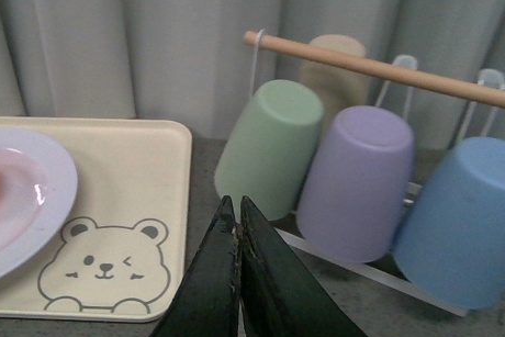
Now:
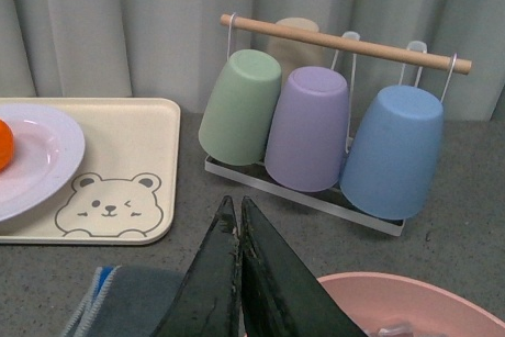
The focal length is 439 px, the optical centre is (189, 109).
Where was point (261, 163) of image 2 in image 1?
[292, 214]
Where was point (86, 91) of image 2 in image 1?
[82, 111]
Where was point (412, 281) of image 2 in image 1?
out of view
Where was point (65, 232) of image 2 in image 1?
[49, 300]
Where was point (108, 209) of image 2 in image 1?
[103, 268]
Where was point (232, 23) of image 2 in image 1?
[258, 43]
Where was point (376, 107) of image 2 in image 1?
[452, 167]
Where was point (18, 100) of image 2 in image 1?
[2, 120]
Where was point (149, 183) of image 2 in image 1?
[154, 233]
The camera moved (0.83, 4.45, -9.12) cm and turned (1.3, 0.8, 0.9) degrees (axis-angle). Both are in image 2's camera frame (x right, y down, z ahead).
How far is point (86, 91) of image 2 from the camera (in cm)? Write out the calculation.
Same point in image 1: (82, 111)
Lens distortion: small
Without the rotation = (82, 111) rotated by (-1.3, -0.8, -0.9) degrees = (76, 123)
Parallax in y = 123 − 91 = 32 px
Pixels from centre = 123 − 109 = 14 px
Depth = (focal length × move down − pixels from centre × move ahead) / parallax = (439 × 4.45 − 14 × (-9.12)) / 32 = (1953.55 − (-127.68)) / 32 = 2081.23 / 32 = 65.0 cm
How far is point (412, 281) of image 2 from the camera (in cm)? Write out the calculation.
Same point in image 1: out of view, so can't triangulate
Depth ≈ 28.5 cm
